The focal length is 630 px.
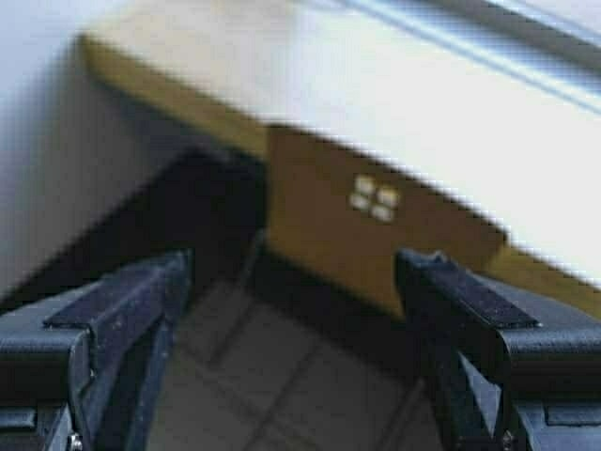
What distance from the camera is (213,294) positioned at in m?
1.573

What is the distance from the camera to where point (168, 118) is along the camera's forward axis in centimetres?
149.3

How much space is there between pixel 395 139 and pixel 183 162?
783 millimetres

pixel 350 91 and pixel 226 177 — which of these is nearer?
pixel 350 91

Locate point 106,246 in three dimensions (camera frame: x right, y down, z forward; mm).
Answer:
(-474, 7, 1523)

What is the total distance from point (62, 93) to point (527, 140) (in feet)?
2.754

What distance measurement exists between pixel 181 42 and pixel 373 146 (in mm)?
400

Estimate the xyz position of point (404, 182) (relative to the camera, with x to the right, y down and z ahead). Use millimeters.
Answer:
(141, -84, 856)

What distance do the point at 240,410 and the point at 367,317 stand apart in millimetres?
429

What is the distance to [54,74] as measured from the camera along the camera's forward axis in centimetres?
108.5

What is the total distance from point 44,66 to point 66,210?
34.8 cm

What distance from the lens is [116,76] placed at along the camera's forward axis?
1119 millimetres

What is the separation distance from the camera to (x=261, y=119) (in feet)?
3.345

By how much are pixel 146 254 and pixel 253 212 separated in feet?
1.008

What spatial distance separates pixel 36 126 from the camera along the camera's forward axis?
43.55 inches

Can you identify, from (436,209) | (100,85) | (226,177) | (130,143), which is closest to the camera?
(436,209)

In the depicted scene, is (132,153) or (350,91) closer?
(350,91)

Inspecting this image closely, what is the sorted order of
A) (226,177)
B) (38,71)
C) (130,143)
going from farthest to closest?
(226,177) → (130,143) → (38,71)

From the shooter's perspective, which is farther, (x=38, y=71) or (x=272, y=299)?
(x=272, y=299)

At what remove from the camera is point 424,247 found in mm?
944

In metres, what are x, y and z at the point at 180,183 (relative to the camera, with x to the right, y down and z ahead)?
(-0.327, -0.164, 1.702)

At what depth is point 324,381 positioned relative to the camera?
1469 mm

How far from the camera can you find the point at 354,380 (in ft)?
4.879
